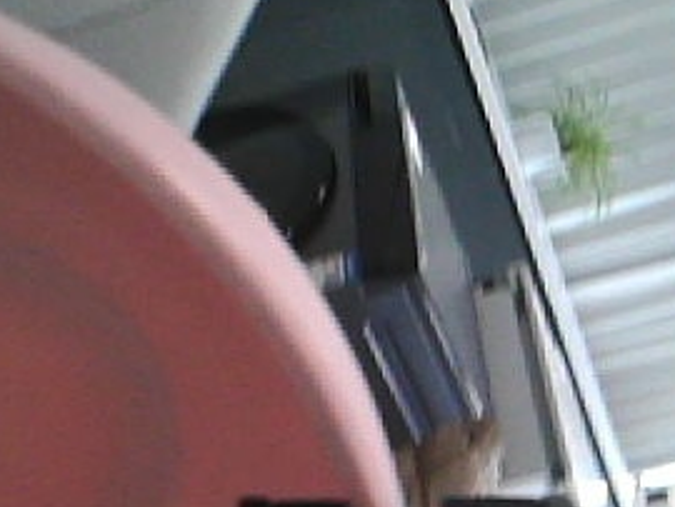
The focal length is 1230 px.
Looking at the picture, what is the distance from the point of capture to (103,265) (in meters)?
0.16

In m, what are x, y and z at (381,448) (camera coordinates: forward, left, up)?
(0.116, -0.004, -0.018)

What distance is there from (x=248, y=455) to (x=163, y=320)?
0.067 ft

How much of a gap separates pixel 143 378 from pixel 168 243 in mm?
24

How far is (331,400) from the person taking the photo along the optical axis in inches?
4.54

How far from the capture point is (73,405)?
0.17 m

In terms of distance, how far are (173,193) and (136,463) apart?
6.5 cm

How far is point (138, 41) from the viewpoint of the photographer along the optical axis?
3.435 ft

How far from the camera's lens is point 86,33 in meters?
1.05

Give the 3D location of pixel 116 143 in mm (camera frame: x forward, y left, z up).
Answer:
(113, 20, 10)

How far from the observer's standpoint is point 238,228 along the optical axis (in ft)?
0.39

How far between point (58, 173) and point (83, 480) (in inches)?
1.83

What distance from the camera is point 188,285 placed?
0.15 m

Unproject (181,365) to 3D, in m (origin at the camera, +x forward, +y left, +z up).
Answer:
(0.159, 0.020, -0.015)

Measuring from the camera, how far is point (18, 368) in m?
0.17

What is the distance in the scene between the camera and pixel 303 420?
15.1cm
